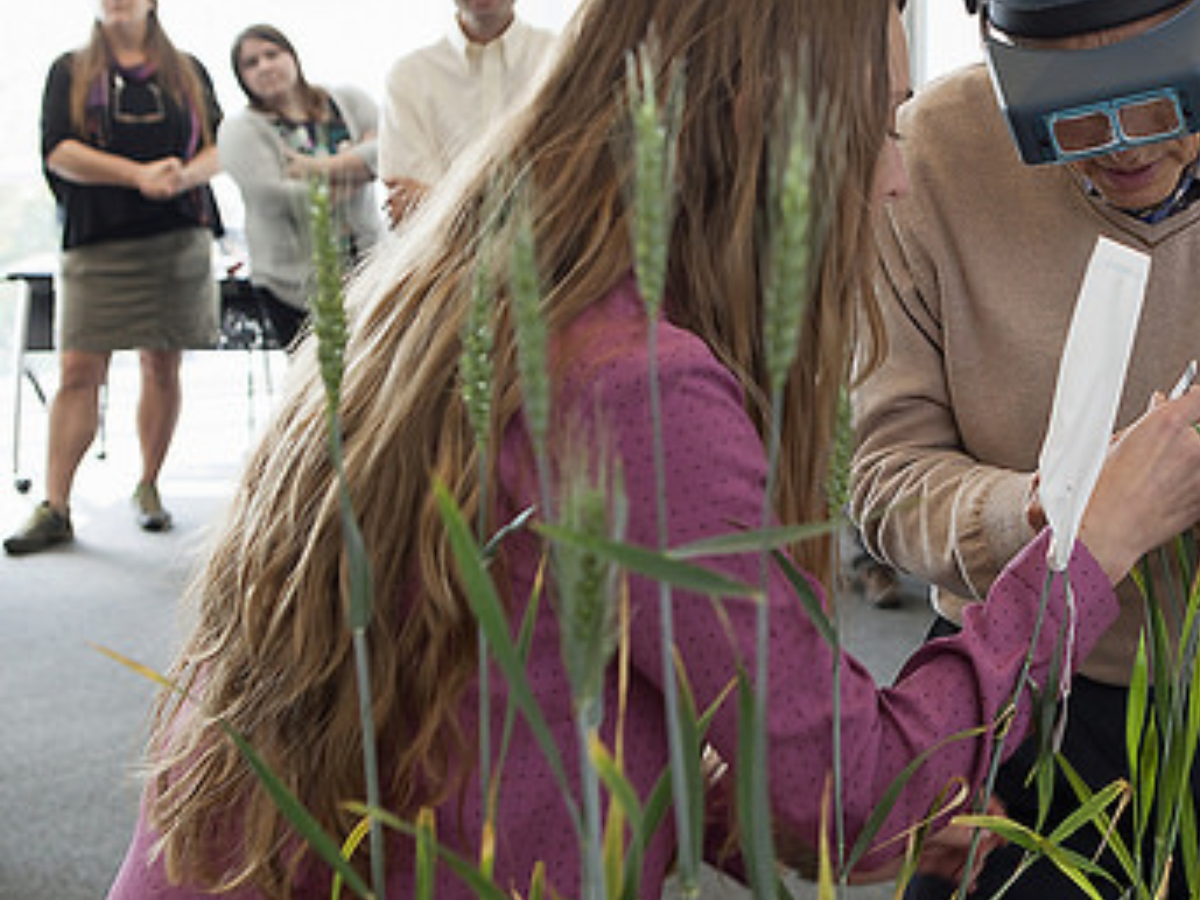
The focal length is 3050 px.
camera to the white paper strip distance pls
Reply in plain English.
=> The camera's distance to the white paper strip comes out to 1.76 metres.
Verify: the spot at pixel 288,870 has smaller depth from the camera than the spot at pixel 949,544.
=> yes
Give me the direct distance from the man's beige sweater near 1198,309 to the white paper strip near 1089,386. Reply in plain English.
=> The distance separating the man's beige sweater near 1198,309 and the white paper strip near 1089,386 is roughly 0.47 metres.
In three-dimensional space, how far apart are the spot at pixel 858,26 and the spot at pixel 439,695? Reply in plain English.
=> The real-world distance between the spot at pixel 858,26 and the spot at pixel 439,695 is approximately 0.44 metres.
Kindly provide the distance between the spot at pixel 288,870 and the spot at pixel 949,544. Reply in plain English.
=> Between the spot at pixel 288,870 and the spot at pixel 949,544, the distance is 0.64 metres.
